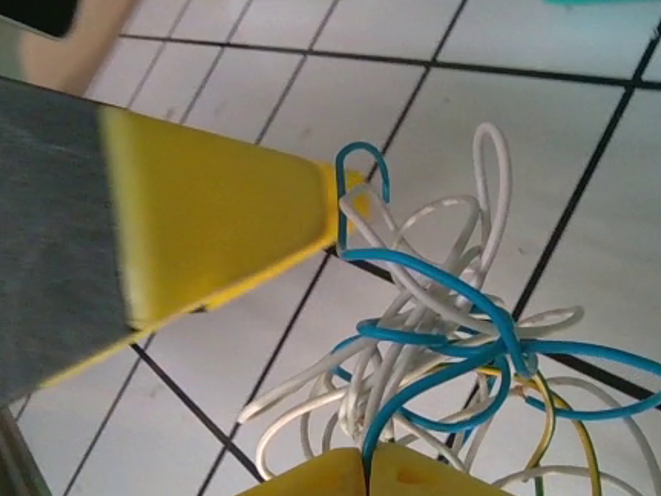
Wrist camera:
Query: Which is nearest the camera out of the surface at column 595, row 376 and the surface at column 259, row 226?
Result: the surface at column 259, row 226
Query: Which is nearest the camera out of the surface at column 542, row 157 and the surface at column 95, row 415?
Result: the surface at column 542, row 157
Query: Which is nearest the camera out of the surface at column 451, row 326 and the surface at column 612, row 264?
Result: the surface at column 451, row 326
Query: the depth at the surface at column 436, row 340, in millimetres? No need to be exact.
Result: approx. 102 mm
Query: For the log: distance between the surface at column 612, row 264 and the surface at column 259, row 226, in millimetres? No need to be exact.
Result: approx. 138 mm
